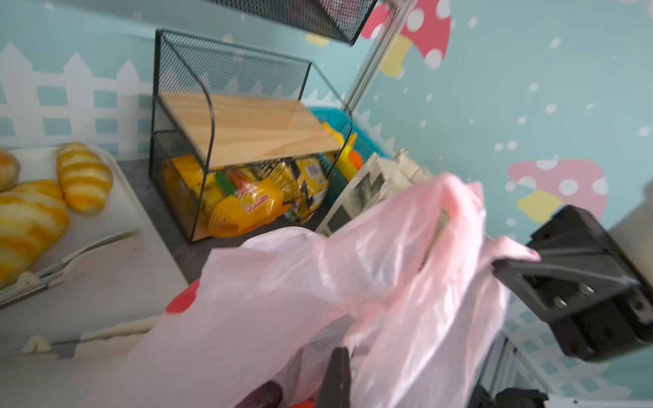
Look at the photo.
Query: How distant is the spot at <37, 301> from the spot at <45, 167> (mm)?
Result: 206
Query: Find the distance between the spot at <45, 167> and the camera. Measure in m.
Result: 0.450
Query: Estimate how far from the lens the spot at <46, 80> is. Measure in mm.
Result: 424
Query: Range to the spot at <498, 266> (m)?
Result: 0.183
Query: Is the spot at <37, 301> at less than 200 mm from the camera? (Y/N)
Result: N
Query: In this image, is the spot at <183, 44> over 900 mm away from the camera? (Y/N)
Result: N
